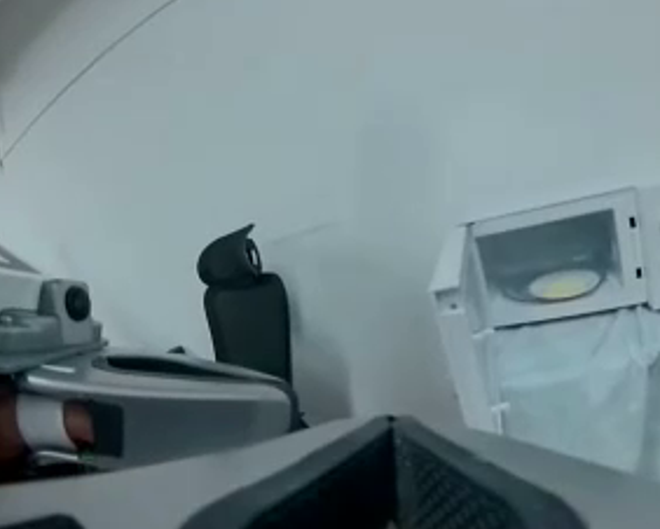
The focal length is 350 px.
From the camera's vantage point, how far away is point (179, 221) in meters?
1.413

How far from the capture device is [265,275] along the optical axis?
107.7 centimetres

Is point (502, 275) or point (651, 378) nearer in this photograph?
point (651, 378)

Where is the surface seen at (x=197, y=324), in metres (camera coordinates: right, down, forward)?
(-0.571, 0.257, 1.512)

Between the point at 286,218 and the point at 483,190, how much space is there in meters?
0.669

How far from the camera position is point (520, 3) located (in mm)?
800

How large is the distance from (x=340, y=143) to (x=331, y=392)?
0.926 metres

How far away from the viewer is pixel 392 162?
1067 millimetres

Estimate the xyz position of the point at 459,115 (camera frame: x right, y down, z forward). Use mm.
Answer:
(383, -450, 957)

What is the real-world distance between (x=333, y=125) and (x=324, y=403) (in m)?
1.050

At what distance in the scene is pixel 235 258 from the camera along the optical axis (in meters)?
1.009

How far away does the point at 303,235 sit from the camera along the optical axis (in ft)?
4.054

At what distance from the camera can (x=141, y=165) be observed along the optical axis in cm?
142.8

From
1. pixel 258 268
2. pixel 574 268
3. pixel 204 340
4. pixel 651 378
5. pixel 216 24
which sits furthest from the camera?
pixel 204 340

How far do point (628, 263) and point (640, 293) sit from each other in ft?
0.227

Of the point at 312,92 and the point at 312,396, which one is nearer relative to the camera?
the point at 312,92

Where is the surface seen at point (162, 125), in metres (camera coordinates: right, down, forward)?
(-0.693, -0.550, 1.344)

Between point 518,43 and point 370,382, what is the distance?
1261mm

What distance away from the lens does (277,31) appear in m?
1.088

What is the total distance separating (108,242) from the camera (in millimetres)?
1615

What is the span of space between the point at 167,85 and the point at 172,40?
0.603 ft

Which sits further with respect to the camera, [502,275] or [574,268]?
[502,275]

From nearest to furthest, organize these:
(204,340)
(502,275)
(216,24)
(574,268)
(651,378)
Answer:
(651,378) < (574,268) < (502,275) < (216,24) < (204,340)
